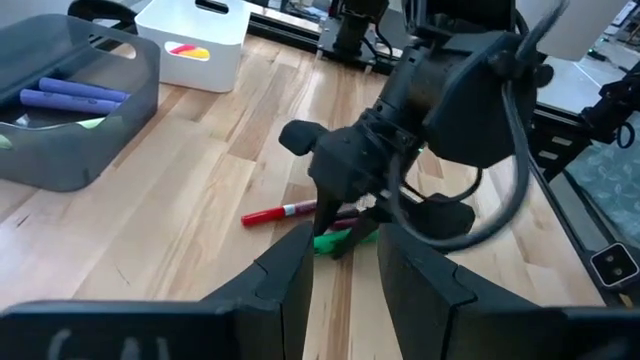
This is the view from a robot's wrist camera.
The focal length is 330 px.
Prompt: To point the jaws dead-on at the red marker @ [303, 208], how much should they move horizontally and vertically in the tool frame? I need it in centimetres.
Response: Left: 3.2 cm / down: 9.6 cm.

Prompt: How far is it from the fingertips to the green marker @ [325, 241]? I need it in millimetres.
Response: Roughly 223 mm.

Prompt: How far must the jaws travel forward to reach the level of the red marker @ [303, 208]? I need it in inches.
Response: Roughly 9.2 in.

